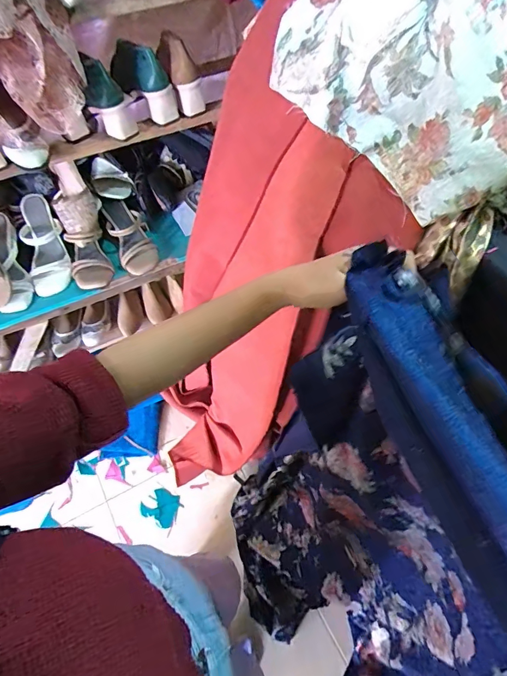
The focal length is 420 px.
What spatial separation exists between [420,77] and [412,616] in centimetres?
78.7

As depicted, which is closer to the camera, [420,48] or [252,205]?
[420,48]

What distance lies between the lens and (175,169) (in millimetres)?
1021

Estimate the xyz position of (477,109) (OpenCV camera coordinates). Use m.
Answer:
(0.292, -0.298, 0.551)

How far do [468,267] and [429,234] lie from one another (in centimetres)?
7.6

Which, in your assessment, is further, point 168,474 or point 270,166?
point 168,474

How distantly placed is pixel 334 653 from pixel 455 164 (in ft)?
3.605

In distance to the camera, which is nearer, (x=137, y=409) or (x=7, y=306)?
(x=7, y=306)

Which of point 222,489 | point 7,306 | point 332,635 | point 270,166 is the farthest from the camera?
point 222,489

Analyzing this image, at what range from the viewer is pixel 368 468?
524 mm

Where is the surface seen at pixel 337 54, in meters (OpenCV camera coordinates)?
(0.107, -0.362, 0.541)

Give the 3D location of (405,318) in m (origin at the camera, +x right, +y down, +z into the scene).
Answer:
(0.117, -0.015, 0.327)

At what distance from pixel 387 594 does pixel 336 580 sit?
0.561ft

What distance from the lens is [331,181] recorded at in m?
0.669

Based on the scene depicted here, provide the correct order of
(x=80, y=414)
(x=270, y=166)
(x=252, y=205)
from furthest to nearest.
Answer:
(x=252, y=205) → (x=270, y=166) → (x=80, y=414)

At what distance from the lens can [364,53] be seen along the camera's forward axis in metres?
0.564

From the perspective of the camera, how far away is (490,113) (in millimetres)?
548

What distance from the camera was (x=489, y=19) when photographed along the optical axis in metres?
0.512

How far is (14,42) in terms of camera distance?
1.946 feet

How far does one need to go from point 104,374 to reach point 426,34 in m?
0.562

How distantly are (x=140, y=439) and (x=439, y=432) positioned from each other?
46.42 inches

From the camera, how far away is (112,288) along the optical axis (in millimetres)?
931

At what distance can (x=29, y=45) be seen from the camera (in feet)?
1.994
